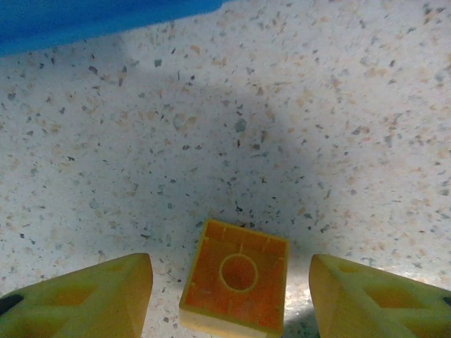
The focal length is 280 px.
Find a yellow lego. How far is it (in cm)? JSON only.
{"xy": [234, 292], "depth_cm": 8.8}
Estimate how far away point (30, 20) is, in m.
0.071
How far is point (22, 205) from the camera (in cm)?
11.4
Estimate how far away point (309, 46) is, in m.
0.097
